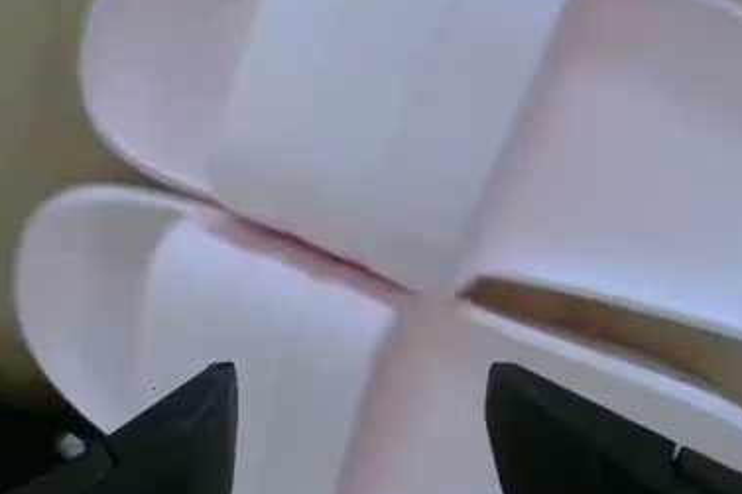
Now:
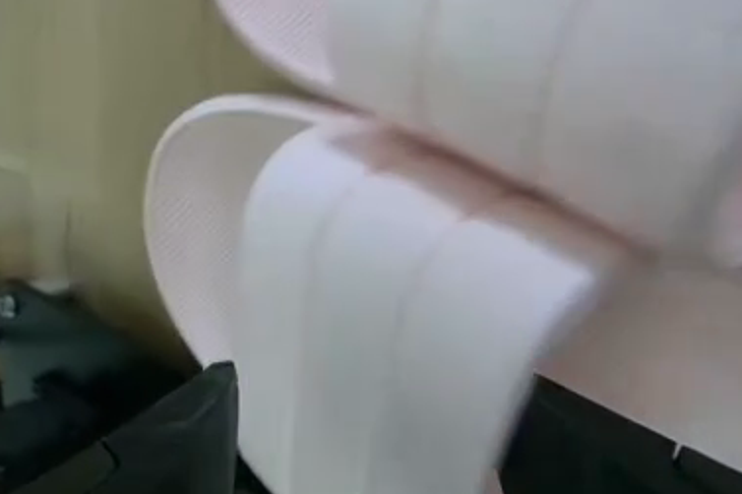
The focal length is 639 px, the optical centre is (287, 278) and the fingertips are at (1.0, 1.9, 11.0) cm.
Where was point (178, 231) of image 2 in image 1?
[53, 294]
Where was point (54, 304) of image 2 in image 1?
out of view
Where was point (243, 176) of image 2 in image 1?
[128, 252]
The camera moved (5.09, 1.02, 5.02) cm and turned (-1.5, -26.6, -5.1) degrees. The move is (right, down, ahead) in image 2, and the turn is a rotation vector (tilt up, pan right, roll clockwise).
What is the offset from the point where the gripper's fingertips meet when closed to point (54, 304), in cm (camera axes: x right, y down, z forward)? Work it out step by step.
In image 1: out of view, so can't triangulate
Estimated depth ~ 24.0 cm
Right of the camera = (x - centre x) * depth / focal length = (54 - 287) * 24.0 / 639 = -8.8 cm
Down from the camera = (y - centre y) * depth / focal length = (304 - 278) * 24.0 / 639 = 1.0 cm
Offset = (right, down, depth) - fingertips = (-8.8, 1.0, 24.0) - (1.0, 1.9, 11.0) = (-9.8, -0.9, 13.0) cm
If I closed now, would that point be between the fingertips? no
